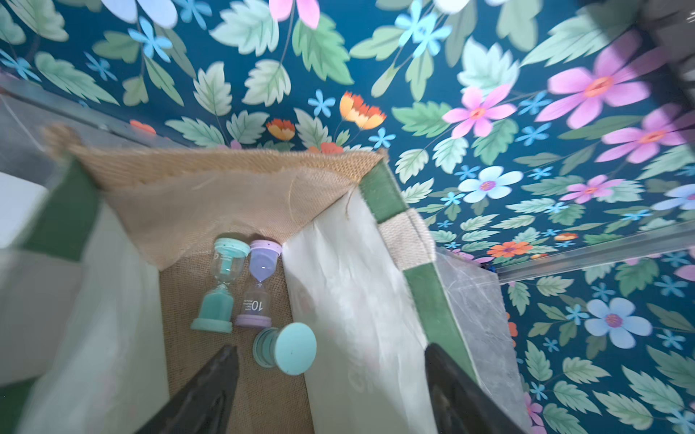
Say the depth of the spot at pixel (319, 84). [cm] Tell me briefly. 28.2 cm, roughly.
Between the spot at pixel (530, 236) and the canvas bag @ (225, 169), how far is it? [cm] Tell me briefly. Around 61.6 cm.
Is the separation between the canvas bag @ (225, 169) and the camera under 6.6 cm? Nope.
